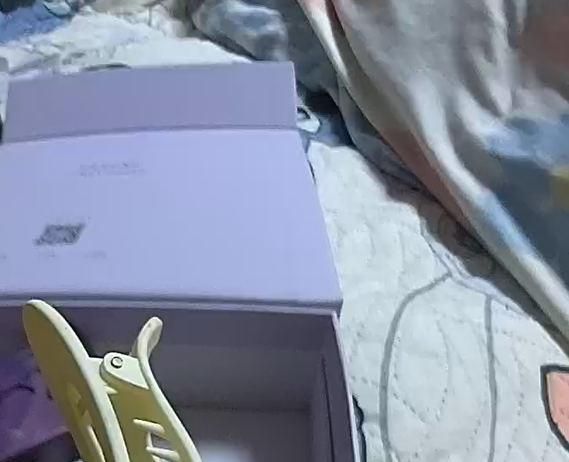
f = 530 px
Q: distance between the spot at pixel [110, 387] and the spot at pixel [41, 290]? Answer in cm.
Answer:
I get 8.5 centimeters.
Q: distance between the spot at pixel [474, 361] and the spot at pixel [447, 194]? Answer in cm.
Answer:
I get 13.7 centimeters.
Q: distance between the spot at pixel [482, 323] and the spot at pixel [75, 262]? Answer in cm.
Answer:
I get 20.0 centimeters.
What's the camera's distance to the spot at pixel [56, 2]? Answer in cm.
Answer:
Roughly 60.7 centimeters.
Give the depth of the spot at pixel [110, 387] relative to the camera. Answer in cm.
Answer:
It's 10.5 centimeters away.
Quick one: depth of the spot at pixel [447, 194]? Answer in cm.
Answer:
Depth: 34.4 centimeters.
